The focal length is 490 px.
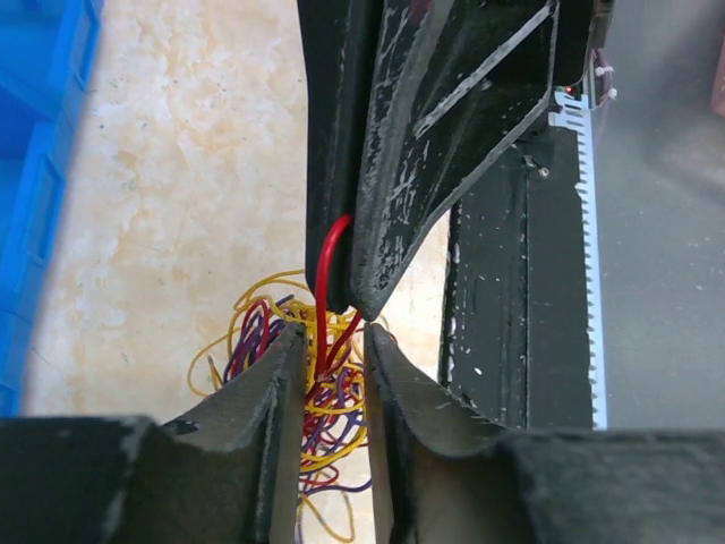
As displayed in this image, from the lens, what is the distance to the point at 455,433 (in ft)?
0.235

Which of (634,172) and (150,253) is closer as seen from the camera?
(150,253)

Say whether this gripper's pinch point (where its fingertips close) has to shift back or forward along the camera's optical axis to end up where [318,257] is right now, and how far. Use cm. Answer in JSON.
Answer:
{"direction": "back", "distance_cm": 5.3}

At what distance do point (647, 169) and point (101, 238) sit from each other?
1.625ft

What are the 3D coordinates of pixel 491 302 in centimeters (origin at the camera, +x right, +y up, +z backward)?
(10.4, -2.5, -40.7)

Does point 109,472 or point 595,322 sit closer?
point 109,472

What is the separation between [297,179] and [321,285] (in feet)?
1.088

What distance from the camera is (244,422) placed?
7.6 centimetres

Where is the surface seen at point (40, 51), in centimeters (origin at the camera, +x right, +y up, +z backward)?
(-28.3, 19.3, -40.9)

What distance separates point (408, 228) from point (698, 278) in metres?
0.451

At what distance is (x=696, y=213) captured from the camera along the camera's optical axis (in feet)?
1.559

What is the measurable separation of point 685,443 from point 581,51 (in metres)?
0.115

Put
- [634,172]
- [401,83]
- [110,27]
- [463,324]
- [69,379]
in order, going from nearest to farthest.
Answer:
1. [401,83]
2. [69,379]
3. [463,324]
4. [110,27]
5. [634,172]

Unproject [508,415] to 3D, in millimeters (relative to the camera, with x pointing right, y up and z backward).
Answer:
(110, -109, -377)

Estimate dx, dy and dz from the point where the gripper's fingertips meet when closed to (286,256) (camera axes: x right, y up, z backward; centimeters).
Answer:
(-5.3, 3.2, -23.9)

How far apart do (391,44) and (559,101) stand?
18.55 inches

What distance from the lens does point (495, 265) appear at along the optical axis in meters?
0.419

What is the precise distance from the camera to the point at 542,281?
0.418 meters

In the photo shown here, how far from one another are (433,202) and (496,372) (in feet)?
0.992

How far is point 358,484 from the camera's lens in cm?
34.1

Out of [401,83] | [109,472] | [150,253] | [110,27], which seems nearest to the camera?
[109,472]

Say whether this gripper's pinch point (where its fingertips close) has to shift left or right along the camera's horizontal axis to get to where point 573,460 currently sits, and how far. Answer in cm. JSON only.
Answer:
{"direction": "right", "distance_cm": 2.3}

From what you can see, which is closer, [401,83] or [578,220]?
[401,83]

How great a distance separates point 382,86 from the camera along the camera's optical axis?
0.278ft

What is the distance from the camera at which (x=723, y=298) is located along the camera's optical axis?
446mm

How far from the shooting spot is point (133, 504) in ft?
0.121

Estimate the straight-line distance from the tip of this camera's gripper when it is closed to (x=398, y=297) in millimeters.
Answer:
249
